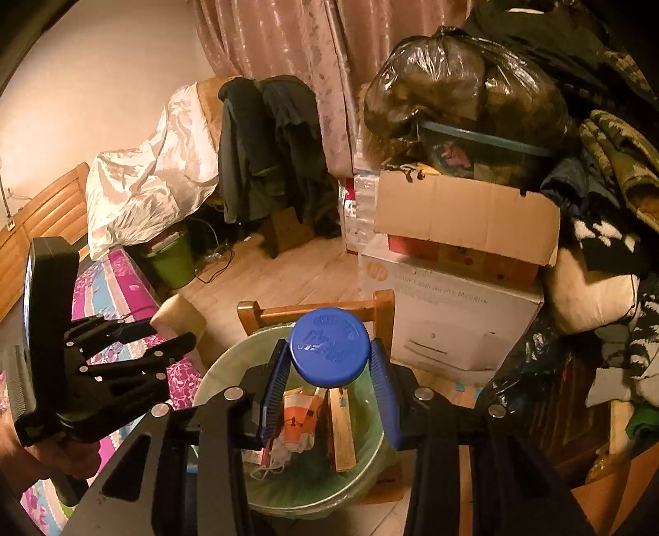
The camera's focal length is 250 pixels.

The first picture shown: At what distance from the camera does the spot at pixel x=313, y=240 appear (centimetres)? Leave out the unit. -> 162.1
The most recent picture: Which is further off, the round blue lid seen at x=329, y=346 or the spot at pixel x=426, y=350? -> spot at pixel x=426, y=350
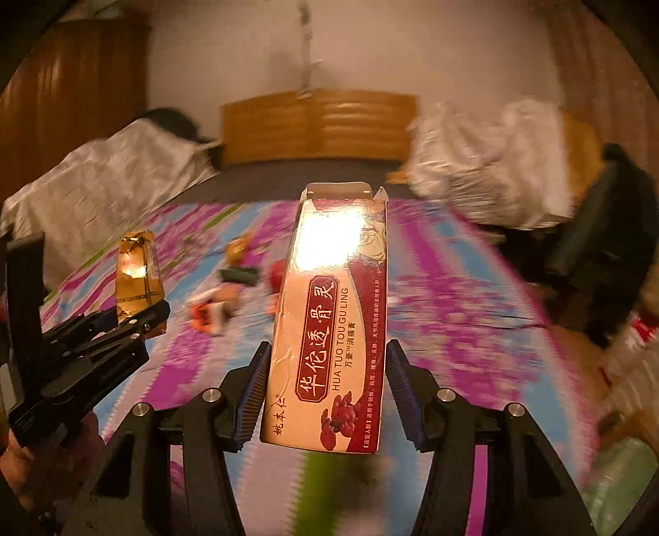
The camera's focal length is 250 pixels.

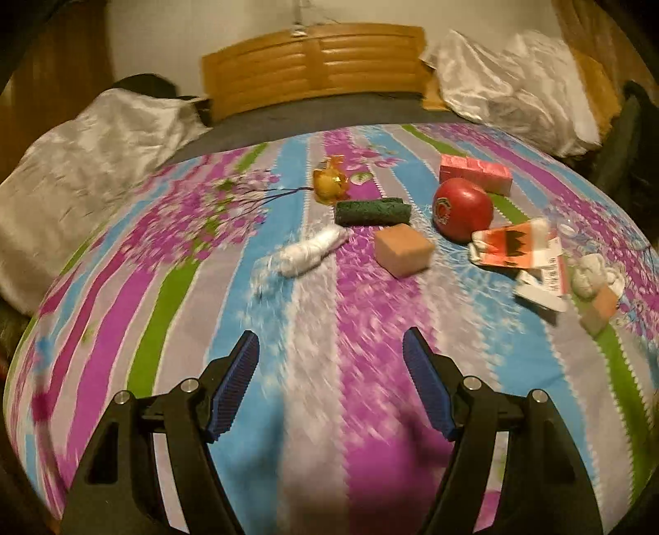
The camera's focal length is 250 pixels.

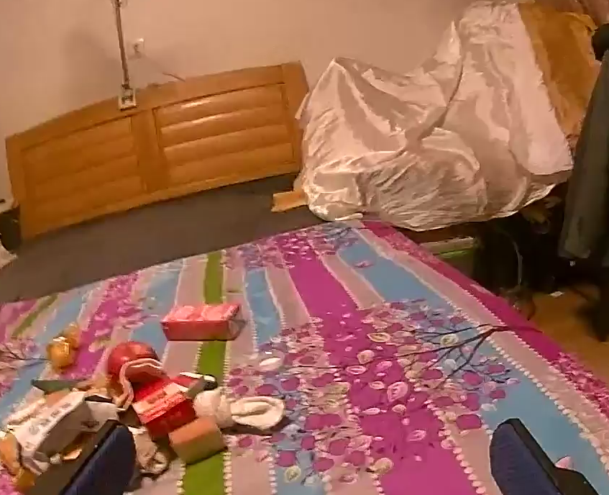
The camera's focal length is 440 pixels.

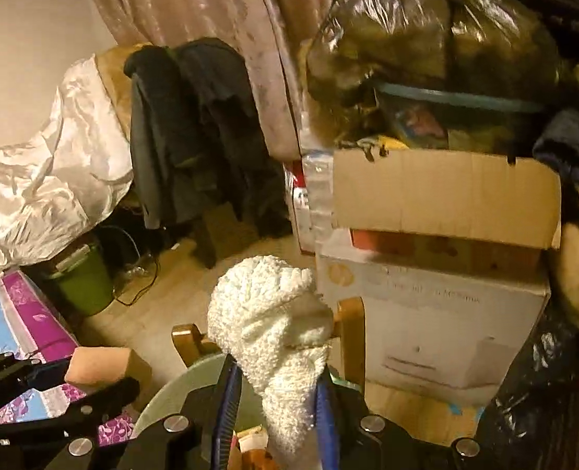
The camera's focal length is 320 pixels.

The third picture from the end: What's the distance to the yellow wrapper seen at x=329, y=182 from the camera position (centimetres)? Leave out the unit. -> 36.6
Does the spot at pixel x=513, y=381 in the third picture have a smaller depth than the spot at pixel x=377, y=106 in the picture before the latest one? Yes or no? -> Yes
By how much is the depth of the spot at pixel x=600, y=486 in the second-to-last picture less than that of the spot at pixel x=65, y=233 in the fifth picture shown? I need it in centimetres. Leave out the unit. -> 88.7
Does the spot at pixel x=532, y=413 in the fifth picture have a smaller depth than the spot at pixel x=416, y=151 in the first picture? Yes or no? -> Yes
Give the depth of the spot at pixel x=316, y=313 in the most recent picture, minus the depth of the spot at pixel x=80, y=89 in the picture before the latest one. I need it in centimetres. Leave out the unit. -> -176.1
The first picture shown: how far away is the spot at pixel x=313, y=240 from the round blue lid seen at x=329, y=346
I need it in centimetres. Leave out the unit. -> 153.4
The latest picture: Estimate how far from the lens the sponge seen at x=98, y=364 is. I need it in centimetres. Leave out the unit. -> 17.1
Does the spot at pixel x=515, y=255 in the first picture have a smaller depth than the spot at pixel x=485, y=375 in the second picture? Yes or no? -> No
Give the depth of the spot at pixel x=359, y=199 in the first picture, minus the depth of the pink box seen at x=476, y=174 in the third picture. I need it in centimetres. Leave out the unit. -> 56.2
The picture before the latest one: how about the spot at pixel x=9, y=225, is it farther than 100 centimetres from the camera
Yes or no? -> Yes
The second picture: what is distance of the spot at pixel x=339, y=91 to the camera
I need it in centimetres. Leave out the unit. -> 146.1
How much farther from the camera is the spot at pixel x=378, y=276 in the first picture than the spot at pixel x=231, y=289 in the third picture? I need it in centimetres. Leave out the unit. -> 42.8
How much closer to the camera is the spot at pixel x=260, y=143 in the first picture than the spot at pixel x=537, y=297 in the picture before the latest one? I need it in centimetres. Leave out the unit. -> 64.7
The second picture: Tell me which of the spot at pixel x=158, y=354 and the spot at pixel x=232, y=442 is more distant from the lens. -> spot at pixel x=158, y=354
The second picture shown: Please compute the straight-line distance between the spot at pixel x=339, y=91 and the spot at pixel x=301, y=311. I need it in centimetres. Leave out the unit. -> 193.6
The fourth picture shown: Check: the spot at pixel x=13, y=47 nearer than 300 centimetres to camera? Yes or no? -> Yes
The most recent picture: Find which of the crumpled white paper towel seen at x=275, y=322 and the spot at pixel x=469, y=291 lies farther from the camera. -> spot at pixel x=469, y=291
